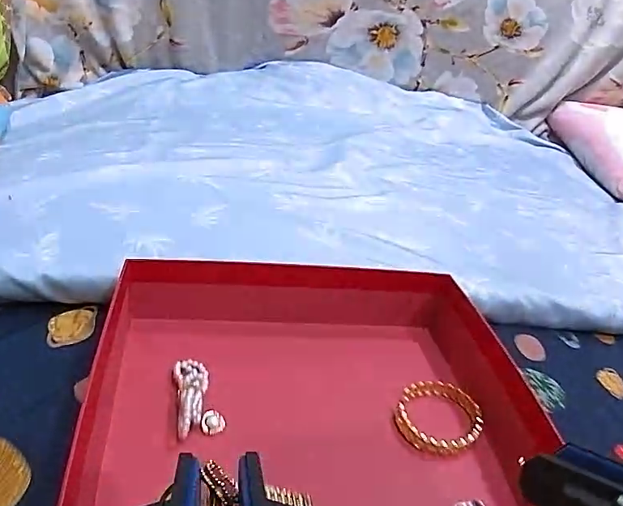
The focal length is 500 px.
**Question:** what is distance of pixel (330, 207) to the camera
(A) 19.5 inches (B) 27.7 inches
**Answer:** A

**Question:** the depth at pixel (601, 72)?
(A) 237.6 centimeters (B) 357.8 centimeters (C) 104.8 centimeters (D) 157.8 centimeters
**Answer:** C

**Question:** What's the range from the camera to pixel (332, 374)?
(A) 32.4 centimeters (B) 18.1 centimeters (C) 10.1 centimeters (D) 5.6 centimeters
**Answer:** A

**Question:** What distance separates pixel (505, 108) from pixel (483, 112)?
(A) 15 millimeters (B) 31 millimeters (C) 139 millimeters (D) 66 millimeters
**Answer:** D

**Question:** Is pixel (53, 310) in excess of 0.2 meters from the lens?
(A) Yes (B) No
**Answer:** A

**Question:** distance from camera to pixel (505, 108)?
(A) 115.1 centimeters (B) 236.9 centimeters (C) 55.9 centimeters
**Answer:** A

